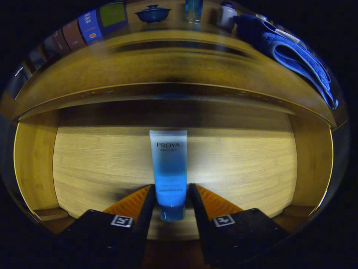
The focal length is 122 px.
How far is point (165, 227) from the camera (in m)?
0.13
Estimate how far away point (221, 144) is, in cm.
14.0
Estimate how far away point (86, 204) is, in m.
0.13
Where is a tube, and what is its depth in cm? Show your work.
Position in the image: (168, 168)
Endpoints: (154, 175), (187, 175)
Size in the image = 187 - 154 = 33 px
True size ≈ 3.3 cm
Distance from the camera = focal length * true size / size in the image = 122 * 3.3 / 33 = 12.2 cm
